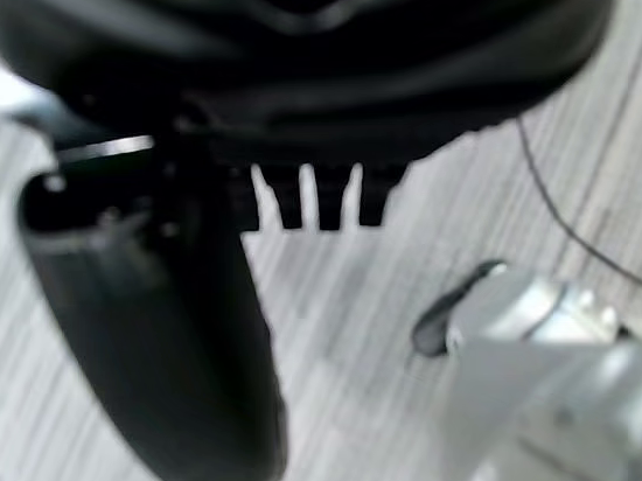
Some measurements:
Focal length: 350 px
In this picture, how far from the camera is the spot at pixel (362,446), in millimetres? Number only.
586
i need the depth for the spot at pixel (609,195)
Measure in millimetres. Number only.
561
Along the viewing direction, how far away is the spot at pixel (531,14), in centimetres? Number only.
6.2
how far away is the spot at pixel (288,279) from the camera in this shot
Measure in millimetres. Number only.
610
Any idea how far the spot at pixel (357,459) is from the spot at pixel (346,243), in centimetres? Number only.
35.8
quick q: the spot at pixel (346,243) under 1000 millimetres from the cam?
Yes
